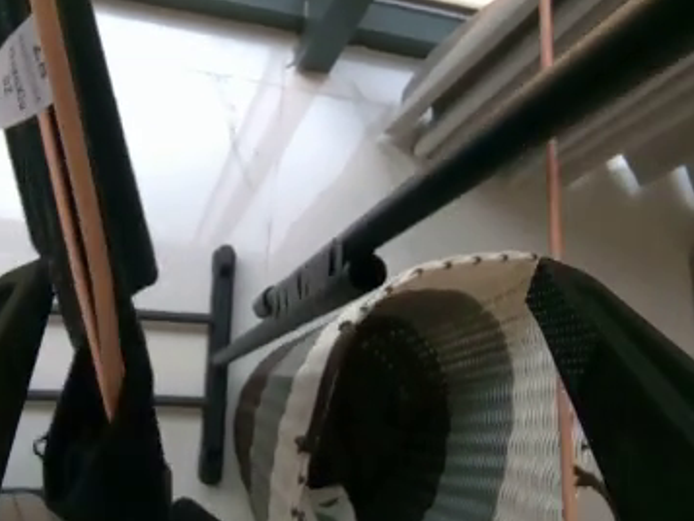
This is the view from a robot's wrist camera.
Seen from the camera, which is farther off, the spot at (296,405) or the spot at (271,154)?
The spot at (271,154) is further.
How far apart are the spot at (418,304) and the spot at (218,455) in real space, point to point?
0.53m
What's the straight distance from the spot at (115,22) over to the spot at (321,115)?
About 0.52m, straight-line.
